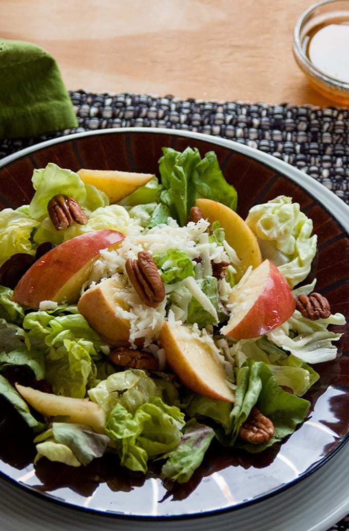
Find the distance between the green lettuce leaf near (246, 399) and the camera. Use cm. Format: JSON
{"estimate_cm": 47.0}

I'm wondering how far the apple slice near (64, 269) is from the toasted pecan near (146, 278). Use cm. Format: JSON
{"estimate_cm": 4.5}

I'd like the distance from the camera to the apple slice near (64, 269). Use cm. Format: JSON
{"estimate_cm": 50.3}

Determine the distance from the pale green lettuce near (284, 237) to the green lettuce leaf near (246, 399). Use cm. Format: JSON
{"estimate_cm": 11.8}

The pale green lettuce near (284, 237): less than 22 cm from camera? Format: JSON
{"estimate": false}

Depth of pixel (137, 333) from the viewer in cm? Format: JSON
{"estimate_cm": 48.0}

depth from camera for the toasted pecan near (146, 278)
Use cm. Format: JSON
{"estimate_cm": 49.3}

